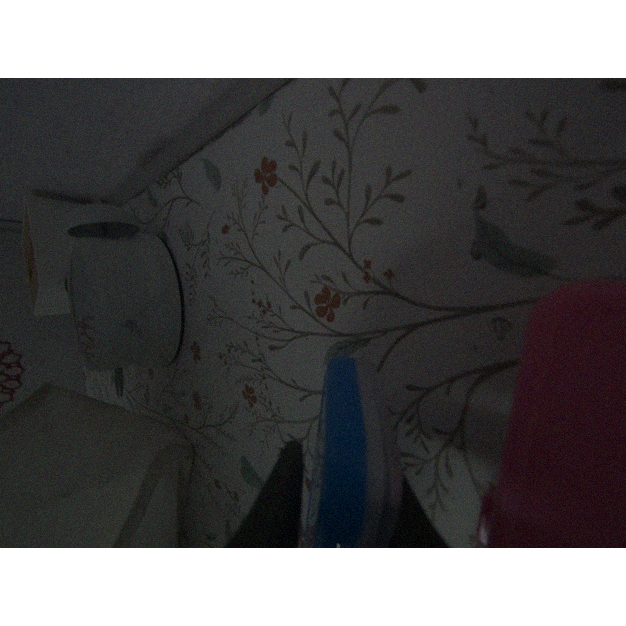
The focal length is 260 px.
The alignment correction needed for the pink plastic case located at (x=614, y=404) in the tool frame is 6.8 cm right and 4.0 cm up.
